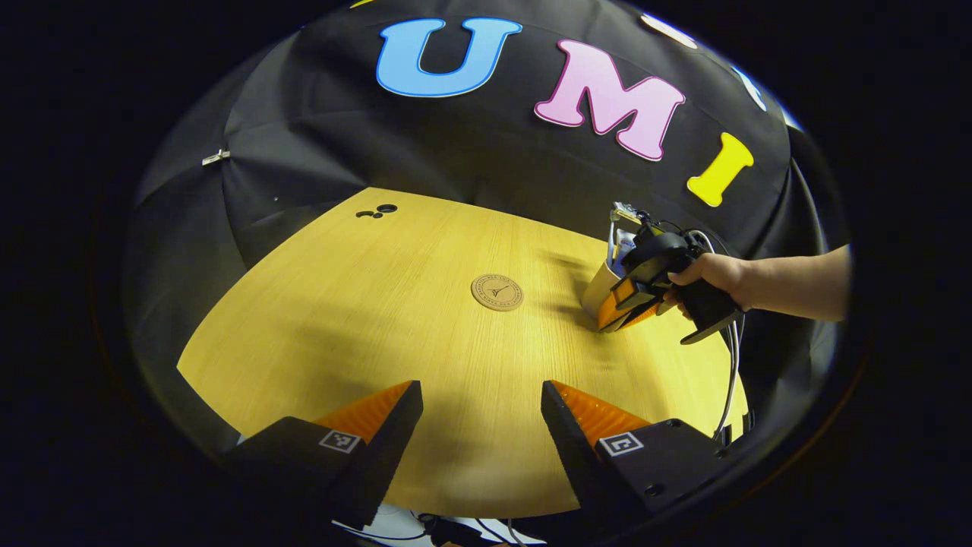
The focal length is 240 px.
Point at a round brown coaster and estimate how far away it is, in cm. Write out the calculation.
Position in the image: (497, 293)
Edges: (472, 292), (522, 292)
Span in pixels = 522 - 472 = 50 px
Physical span ~ 8.8 cm
Depth = focal length * physical span / span in pixels = 240 * 8.8 / 50 = 42.2 cm
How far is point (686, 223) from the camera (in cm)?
56.2
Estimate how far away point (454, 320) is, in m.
0.340
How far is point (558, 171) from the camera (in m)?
0.546
